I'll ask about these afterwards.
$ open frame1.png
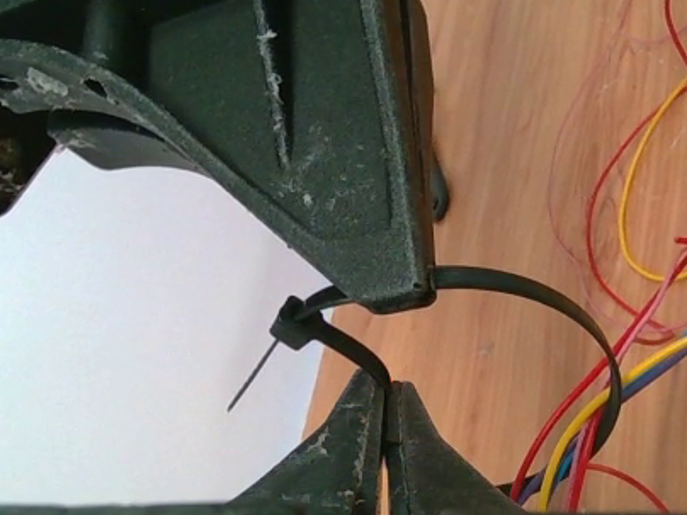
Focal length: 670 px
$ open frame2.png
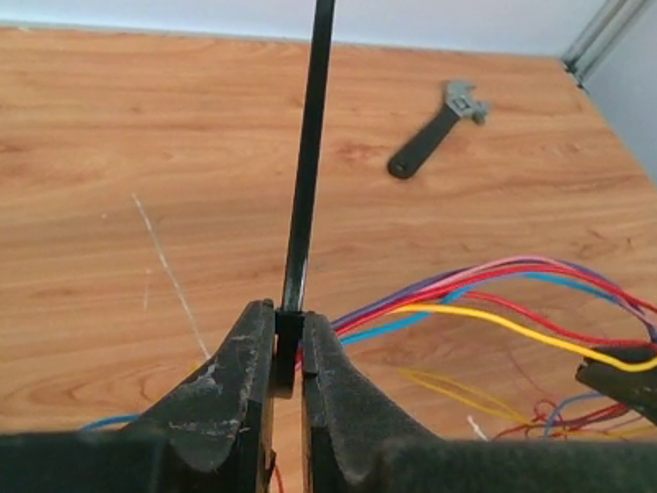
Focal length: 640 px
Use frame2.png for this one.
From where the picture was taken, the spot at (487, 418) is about 45 cm away.
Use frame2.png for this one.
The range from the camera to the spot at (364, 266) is 50 cm.
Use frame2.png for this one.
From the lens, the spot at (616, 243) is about 63 cm away.
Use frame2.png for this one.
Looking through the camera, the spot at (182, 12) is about 59 cm away.
